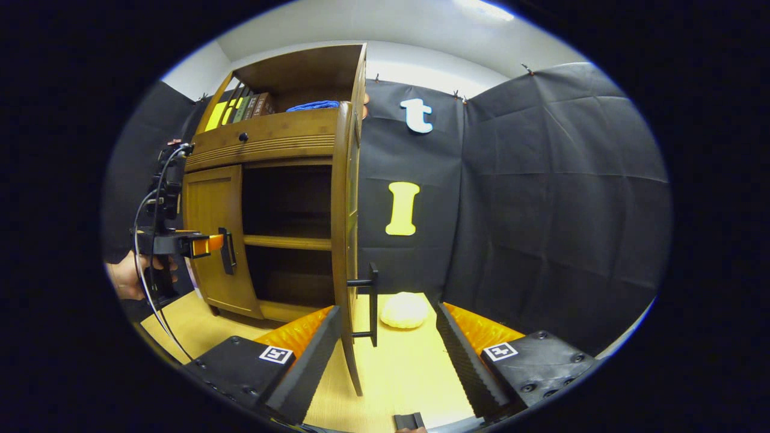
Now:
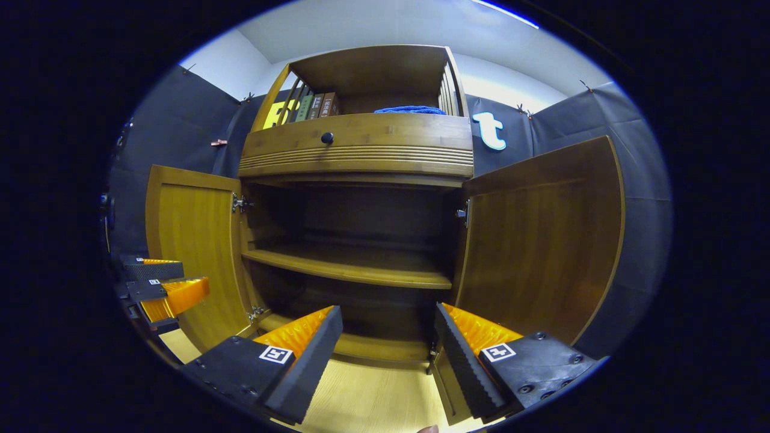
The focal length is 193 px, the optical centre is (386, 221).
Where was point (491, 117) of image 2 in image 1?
[421, 103]
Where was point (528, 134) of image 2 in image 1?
[460, 117]
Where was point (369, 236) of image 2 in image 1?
[294, 216]
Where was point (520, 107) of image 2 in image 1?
[455, 93]
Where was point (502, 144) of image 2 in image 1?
[427, 127]
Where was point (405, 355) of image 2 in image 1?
hidden
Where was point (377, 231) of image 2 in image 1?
[300, 211]
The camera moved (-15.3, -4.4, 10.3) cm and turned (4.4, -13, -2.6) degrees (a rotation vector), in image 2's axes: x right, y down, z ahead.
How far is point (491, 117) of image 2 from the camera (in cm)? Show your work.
Match in image 1: (421, 103)
Lens distortion: too large to triangulate
Depth by eye: about 87.7 cm
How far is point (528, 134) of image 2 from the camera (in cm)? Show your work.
Match in image 1: (460, 117)
Lens distortion: too large to triangulate
Depth by eye: about 87.2 cm
